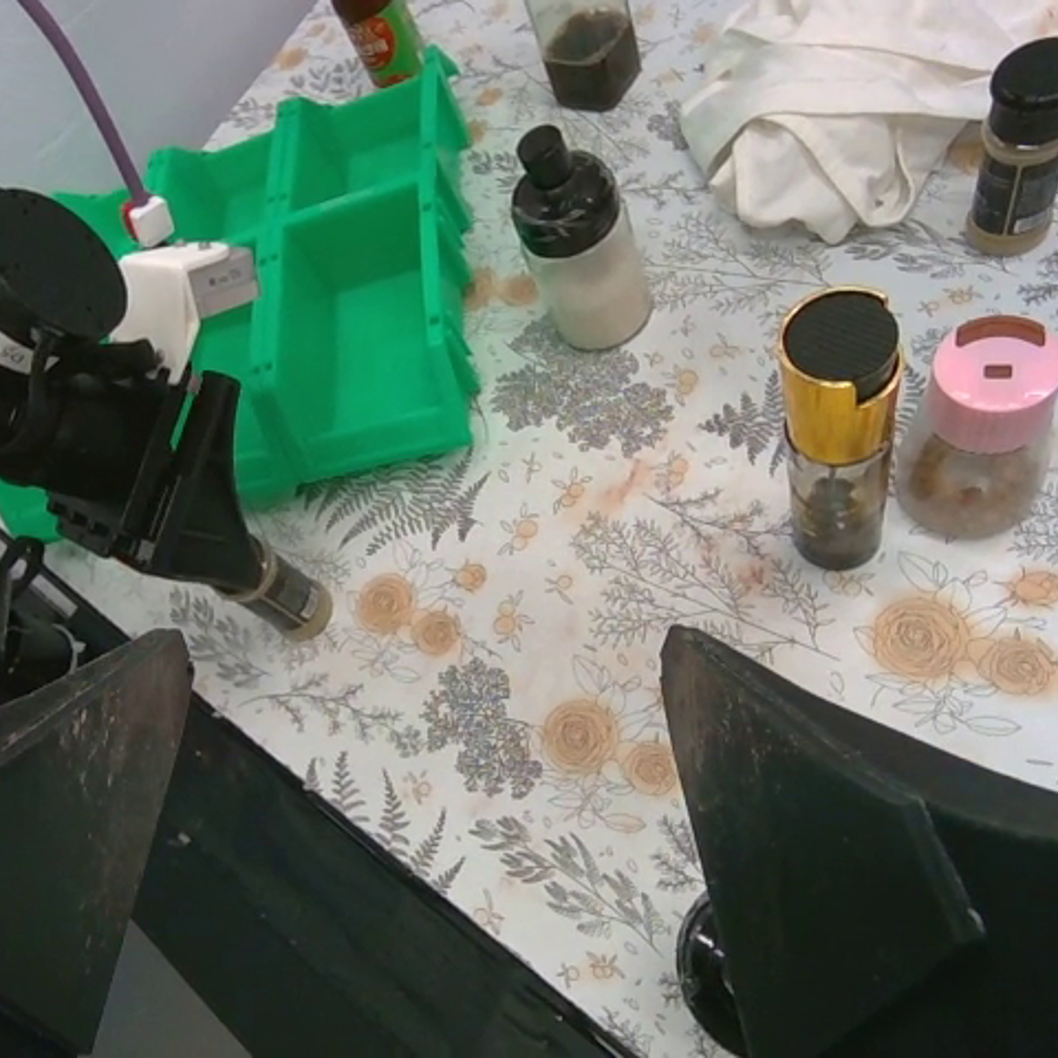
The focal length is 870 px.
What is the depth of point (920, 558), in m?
0.426
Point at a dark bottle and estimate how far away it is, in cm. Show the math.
Position in the image: (589, 45)
Endpoints: (546, 61), (636, 38)
Span in the image = sqrt((636 - 546)**2 + (61 - 38)**2) = 93 px
Real span ~ 6.5 cm
Depth = focal length * real span / span in the image = 870 * 6.5 / 93 = 60.8 cm
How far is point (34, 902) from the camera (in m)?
0.091
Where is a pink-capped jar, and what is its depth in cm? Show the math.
Position in the image: (970, 461)
Endpoints: (921, 402), (1047, 450)
Span in the image = sqrt((1047 - 921)**2 + (450 - 402)**2) = 135 px
Real span ~ 5.6 cm
Depth = focal length * real span / span in the image = 870 * 5.6 / 135 = 36.1 cm
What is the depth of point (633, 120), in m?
0.621
